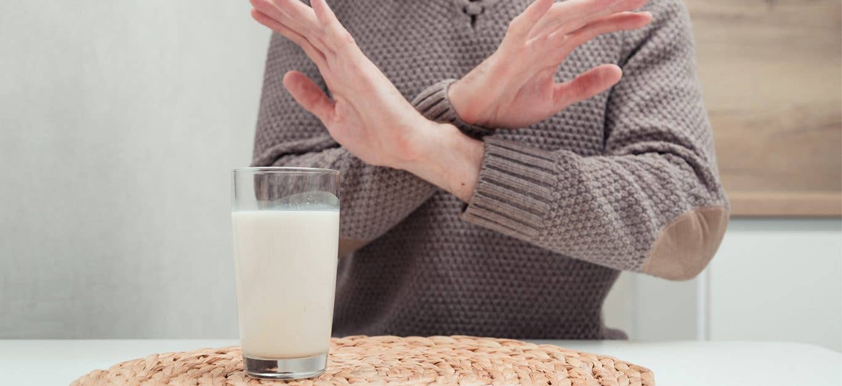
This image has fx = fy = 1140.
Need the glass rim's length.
~7.1cm
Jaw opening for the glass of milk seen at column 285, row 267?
~6.9cm
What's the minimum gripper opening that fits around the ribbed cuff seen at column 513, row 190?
~8.0cm
